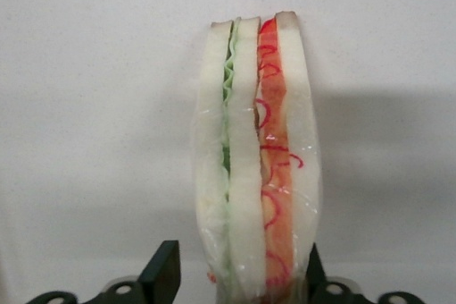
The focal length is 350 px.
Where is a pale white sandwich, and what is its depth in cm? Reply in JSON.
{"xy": [257, 177], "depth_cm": 12.8}
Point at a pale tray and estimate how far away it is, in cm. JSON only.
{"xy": [443, 60], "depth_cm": 19.1}
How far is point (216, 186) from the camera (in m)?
0.13
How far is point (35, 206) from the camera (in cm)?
22.4
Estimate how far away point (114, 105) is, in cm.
20.3
